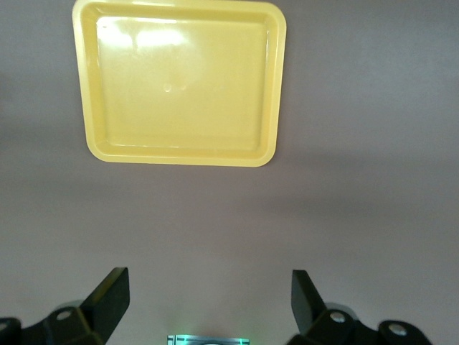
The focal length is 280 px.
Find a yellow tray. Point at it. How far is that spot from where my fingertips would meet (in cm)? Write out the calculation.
Where the fingertips would meet: pixel (213, 274), depth ~ 16.4 cm
Yellow tray: pixel (181, 75), depth ~ 48.3 cm
Forward = object depth - fingertip depth = 48.3 - 16.4 = 31.9 cm
Right of the fingertips ~ -7.7 cm
Down from the fingertips ~ -23.0 cm
Total distance = sqrt(forward**2 + right**2 + down**2) = sqrt(31.9**2 + (-7.7)**2 + (-23.0)**2) = 40.1 cm
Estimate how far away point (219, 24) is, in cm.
46.0
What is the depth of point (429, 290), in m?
0.629
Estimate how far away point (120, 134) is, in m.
0.513
